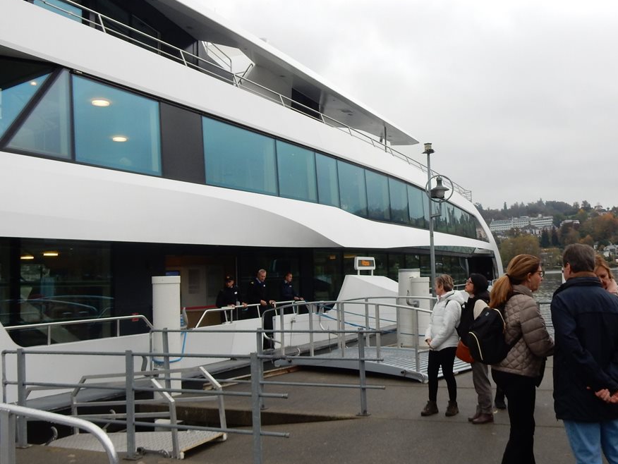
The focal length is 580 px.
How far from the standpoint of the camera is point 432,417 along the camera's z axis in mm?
6365

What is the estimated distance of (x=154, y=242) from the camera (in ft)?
29.8

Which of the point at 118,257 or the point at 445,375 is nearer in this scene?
the point at 445,375

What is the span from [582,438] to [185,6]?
1069cm

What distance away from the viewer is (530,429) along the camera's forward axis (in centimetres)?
357

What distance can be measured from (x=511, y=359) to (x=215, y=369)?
21.5 ft

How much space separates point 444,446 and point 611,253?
516 centimetres

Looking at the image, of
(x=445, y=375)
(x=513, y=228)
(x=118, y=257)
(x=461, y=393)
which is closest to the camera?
(x=445, y=375)

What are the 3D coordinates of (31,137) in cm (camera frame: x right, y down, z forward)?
(-366, -125, 789)

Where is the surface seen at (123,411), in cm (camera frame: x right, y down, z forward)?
(-271, 264, 867)

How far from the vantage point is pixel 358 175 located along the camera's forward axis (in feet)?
52.0

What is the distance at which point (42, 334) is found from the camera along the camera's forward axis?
7809mm

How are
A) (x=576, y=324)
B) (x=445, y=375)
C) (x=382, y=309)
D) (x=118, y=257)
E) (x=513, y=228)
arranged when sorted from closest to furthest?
(x=576, y=324) < (x=445, y=375) < (x=118, y=257) < (x=382, y=309) < (x=513, y=228)

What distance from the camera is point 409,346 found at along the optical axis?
36.4ft

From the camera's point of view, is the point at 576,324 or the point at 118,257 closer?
the point at 576,324

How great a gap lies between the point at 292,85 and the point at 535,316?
45.3 ft

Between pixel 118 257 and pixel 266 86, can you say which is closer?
pixel 118 257

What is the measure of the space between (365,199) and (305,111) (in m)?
3.59

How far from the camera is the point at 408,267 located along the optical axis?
1904cm

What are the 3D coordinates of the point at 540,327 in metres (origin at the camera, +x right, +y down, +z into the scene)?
(1.50, 0.62, 3.63)

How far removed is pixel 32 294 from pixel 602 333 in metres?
7.04

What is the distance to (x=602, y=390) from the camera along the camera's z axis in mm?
3124

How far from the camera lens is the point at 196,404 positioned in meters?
8.30
